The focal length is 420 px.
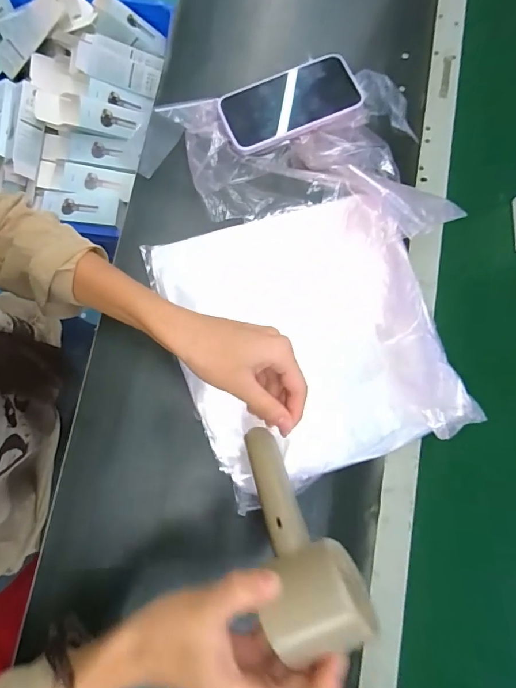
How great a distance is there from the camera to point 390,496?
17.23 inches

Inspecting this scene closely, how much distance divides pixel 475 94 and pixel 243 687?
6.125ft

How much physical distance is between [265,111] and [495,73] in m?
1.433

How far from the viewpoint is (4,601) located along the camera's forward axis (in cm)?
63.1

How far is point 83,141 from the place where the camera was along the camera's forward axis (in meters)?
0.824

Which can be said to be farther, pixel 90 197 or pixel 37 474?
pixel 90 197

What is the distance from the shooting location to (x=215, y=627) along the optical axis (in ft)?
0.851

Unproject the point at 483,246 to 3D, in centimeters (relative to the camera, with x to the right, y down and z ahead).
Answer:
(23.6, -11.2, 53.1)

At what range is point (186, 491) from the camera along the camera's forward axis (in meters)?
0.510

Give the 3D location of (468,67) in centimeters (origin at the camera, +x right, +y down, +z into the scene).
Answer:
(64.9, -91.9, 154.0)

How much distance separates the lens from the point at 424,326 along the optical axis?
0.453 m

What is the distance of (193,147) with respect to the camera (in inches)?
17.85

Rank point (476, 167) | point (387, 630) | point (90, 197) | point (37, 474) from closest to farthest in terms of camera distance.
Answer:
point (387, 630) < point (37, 474) < point (90, 197) < point (476, 167)

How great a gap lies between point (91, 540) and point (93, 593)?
0.054 m

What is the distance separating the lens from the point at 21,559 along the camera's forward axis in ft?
1.634

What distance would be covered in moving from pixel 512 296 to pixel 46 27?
0.993m

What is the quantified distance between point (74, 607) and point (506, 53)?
1.829 meters

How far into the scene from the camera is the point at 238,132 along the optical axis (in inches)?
18.26

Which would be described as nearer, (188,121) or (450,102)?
(188,121)

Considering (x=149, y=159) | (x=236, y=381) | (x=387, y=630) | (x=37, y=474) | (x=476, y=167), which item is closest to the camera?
(x=236, y=381)

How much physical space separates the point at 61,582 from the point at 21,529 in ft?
0.275

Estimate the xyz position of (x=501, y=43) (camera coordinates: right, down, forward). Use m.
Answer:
(0.698, -0.924, 1.444)

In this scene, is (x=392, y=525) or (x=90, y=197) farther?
(x=90, y=197)
